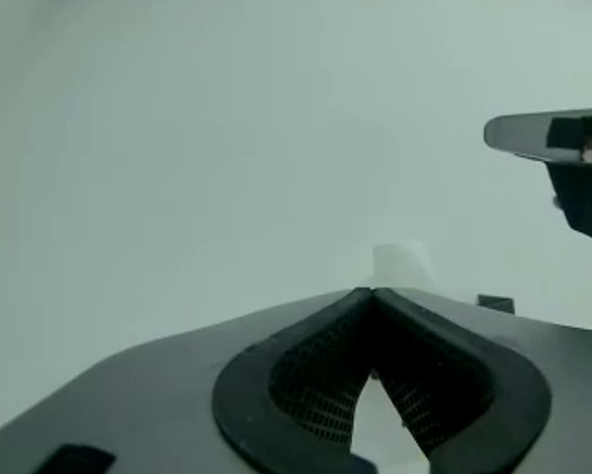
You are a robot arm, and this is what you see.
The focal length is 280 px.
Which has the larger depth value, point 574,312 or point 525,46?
point 525,46
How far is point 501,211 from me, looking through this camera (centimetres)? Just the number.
38.3
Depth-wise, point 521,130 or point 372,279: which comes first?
point 521,130
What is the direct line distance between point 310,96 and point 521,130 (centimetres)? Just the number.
39.5
